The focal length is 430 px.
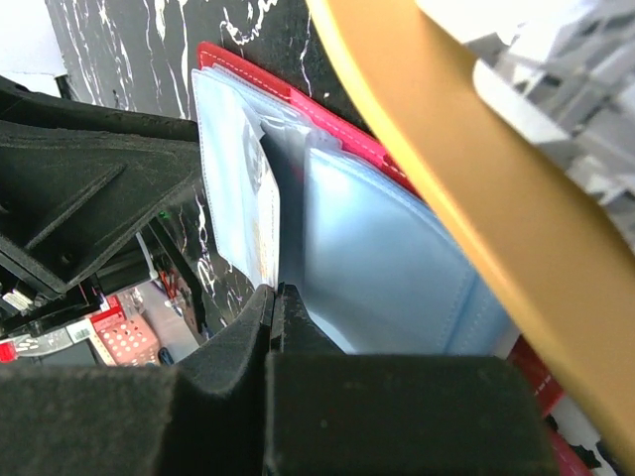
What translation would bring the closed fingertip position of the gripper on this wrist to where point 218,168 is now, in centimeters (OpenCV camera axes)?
(-2.4, -4.7, 1.9)

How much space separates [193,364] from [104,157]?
0.385 ft

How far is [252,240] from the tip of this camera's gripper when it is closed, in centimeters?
2.5

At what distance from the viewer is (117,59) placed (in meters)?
0.288

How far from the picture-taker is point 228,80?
0.484 ft

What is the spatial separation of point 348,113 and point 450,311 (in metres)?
0.057

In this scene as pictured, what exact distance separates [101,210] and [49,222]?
2.0cm

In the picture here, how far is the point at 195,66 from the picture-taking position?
0.185 m

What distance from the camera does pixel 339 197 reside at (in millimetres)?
117

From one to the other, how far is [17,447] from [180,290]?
0.366 m

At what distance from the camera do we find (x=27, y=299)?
16.3 centimetres

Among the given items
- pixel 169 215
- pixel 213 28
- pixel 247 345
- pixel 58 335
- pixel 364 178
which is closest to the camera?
pixel 247 345

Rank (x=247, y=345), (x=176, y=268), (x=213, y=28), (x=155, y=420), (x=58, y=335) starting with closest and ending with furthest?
(x=155, y=420) < (x=247, y=345) < (x=213, y=28) < (x=176, y=268) < (x=58, y=335)

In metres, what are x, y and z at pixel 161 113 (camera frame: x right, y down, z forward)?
(-0.093, -0.074, 0.251)

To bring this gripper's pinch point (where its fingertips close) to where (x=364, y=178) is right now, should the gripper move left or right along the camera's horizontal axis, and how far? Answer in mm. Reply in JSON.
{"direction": "right", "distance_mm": 26}

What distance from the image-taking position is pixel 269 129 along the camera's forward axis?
5.37 inches

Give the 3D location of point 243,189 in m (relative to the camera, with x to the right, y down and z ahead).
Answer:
(-0.027, -0.017, 0.156)

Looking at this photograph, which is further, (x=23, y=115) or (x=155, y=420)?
(x=23, y=115)

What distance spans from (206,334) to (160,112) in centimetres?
19.9

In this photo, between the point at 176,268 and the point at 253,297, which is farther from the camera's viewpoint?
the point at 176,268

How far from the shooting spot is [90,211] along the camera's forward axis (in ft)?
0.556

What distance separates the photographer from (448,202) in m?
0.040

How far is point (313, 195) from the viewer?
126mm

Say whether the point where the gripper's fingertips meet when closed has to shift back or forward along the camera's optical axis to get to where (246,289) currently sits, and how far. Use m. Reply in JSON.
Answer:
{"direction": "forward", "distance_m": 0.092}

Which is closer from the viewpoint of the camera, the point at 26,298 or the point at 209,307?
the point at 26,298

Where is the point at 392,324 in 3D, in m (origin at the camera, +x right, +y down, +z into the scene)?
(0.020, 0.023, 0.116)

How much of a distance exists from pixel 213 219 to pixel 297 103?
0.263 feet
